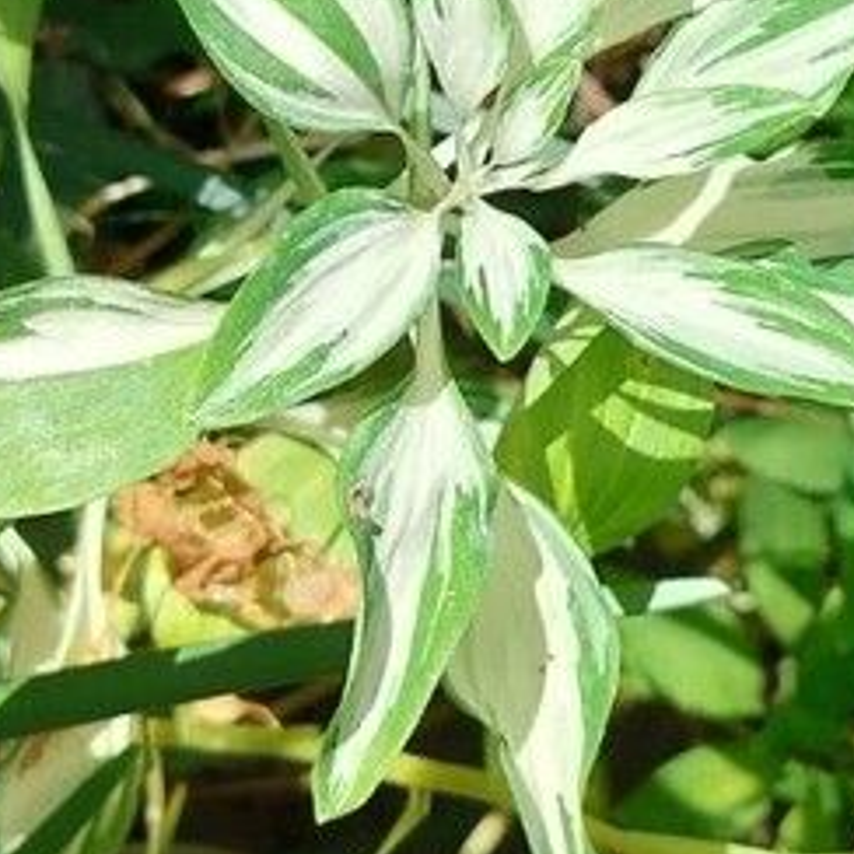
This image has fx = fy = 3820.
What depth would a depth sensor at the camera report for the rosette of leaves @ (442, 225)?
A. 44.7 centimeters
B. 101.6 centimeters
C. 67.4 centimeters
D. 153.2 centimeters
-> A.
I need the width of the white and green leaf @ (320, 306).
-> 1.7 centimeters.
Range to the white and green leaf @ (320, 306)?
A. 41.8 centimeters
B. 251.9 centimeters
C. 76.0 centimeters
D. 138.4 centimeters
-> A.
